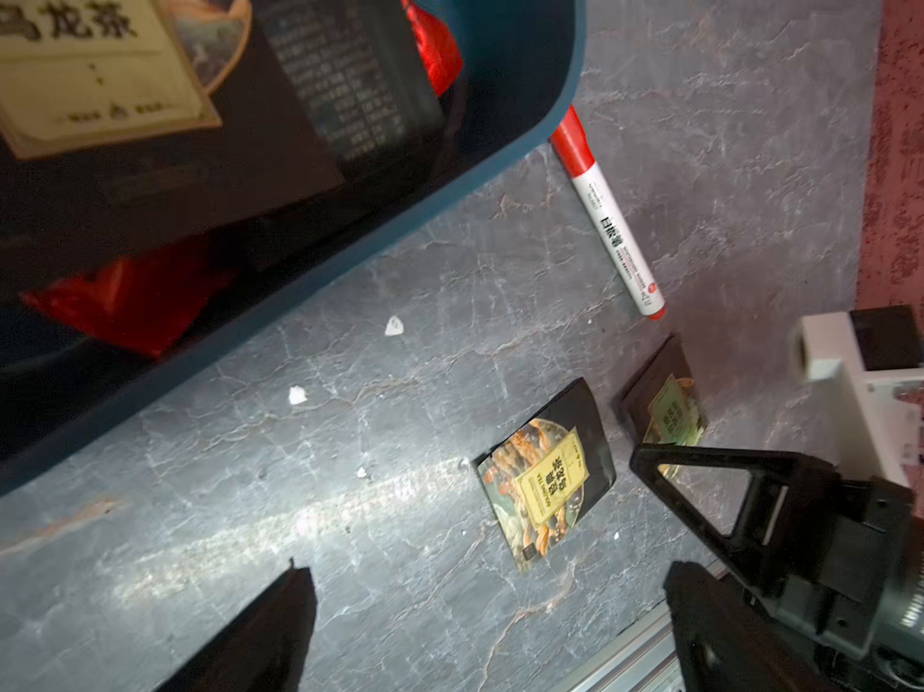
**Question:** If a scanner swept across the photo starting from its left edge, which would it reach first, the tan-label sachet at (546, 486) or the cream-label sachet at (77, 69)?
**Answer:** the cream-label sachet

**Question:** To widen the gap between the cream-label sachet at (77, 69) and the marker pen at (613, 218) by moving only the marker pen at (613, 218), should it be shoved right or left in the image?
**Answer:** right

**Question:** If a flash went off at the camera, which object would its light reach last, the tan-label sachet at (546, 486) or the cream-label sachet at (77, 69)?
**Answer:** the tan-label sachet

**Question:** With col = int(2 * x / width), which index would the marker pen at (613, 218) get, column 1 or column 0?
**Answer:** column 1

